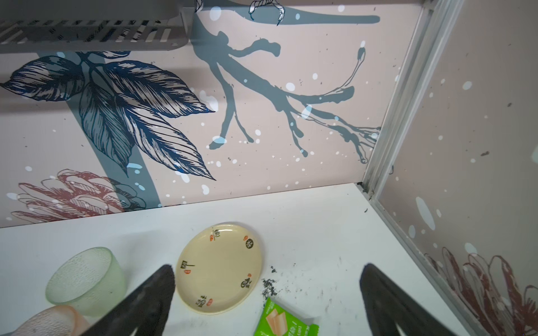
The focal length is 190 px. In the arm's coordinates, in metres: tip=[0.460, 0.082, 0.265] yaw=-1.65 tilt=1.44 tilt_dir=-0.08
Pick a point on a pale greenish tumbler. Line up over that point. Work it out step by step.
Pale greenish tumbler: pixel (84, 279)
Spot straight below the gripper: below the picture
Offset right in the picture ~ -0.282 m
Offset up in the picture ~ 0.100 m
Picture right, in the arm's axes = (cos(yaw), sin(yaw)) = (cos(-1.65), sin(-1.65)) = (-0.079, -0.997)
Picture up, in the arm's axes = (-sin(yaw), cos(yaw)) = (0.997, -0.079)
Move = offset right * picture right + offset up * picture up = -0.282 * (-0.079, -0.997) + 0.100 * (0.997, -0.079) = (0.122, 0.273) m
Target = tip + move = (0.460, 0.082) + (0.122, 0.273) = (0.582, 0.355) m
Distance to move = sqrt(0.122**2 + 0.273**2) = 0.299 m
Already lined up (within 0.02 m)? 0.299 >= 0.02, so no
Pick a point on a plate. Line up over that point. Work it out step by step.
Plate: pixel (218, 267)
Spot straight below the gripper: below the picture
Offset right in the picture ~ -0.091 m
Offset up in the picture ~ 0.137 m
Picture right, in the arm's axes = (cos(yaw), sin(yaw)) = (cos(-1.65), sin(-1.65)) = (-0.079, -0.997)
Picture up, in the arm's axes = (-sin(yaw), cos(yaw)) = (0.997, -0.079)
Move = offset right * picture right + offset up * picture up = -0.091 * (-0.079, -0.997) + 0.137 * (0.997, -0.079) = (0.144, 0.080) m
Target = tip + move = (0.460, 0.082) + (0.144, 0.080) = (0.604, 0.162) m
Distance to move = sqrt(0.144**2 + 0.080**2) = 0.165 m
Already lined up (within 0.02 m)? 0.165 >= 0.02, so no
